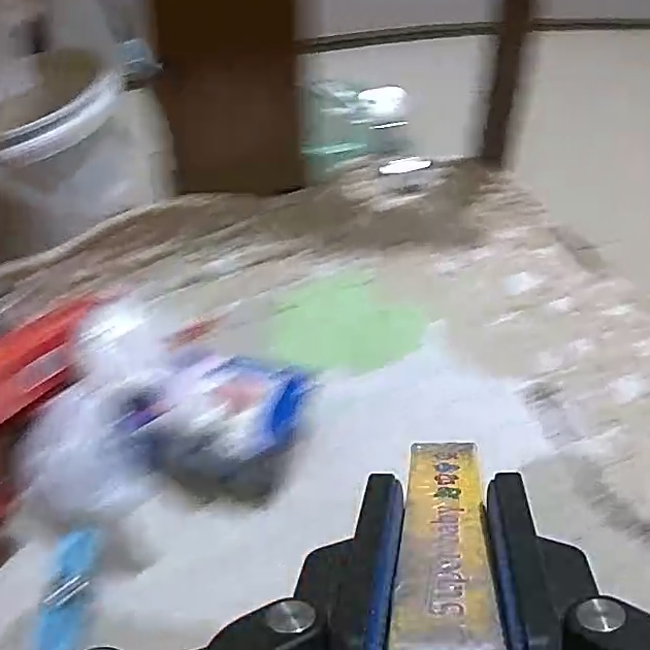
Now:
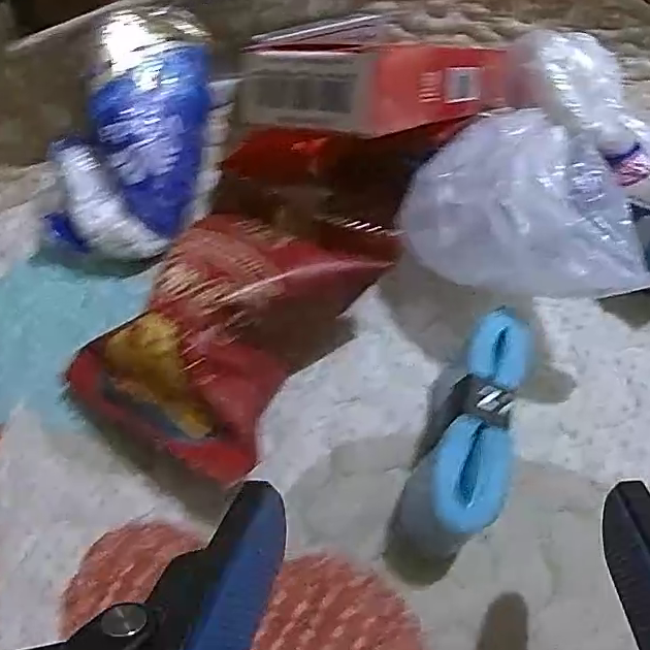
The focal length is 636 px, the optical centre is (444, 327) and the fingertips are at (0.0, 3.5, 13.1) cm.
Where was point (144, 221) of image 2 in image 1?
out of view
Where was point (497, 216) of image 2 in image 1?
[59, 473]
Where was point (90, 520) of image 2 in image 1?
out of view
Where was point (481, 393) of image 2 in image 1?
[58, 584]
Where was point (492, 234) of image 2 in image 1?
[61, 484]
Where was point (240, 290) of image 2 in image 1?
out of view
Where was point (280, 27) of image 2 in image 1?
out of view
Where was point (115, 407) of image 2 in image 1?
out of view
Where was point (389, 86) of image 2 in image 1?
out of view
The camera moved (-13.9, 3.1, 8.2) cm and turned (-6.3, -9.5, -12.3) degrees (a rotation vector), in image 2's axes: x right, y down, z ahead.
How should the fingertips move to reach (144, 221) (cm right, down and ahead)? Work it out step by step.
Same point in image 1: out of view, so can't triangulate
Depth by eye ≈ 19.2 cm
Right of the camera ≈ -9.9 cm
Down from the camera ≈ -3.5 cm
Offset = (right, down, depth) - fingertips = (-9.9, -3.5, 19.2) - (0.0, 3.5, 13.1) = (-9.9, -7.0, 6.1) cm
Between the fingers? no
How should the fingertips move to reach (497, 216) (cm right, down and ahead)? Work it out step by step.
Same point in image 1: (59, 473)
Lens distortion: too large to triangulate
Depth by eye ≈ 16.3 cm
Right of the camera = (x - centre x) * depth / focal length = (497 - 444) * 16.3 / 636 = 1.4 cm
Down from the camera = (y - centre y) * depth / focal length = (216 - 327) * 16.3 / 636 = -2.8 cm
Offset = (right, down, depth) - fingertips = (1.4, -2.8, 16.3) - (0.0, 3.5, 13.1) = (1.4, -6.3, 3.2) cm
Between the fingers? no
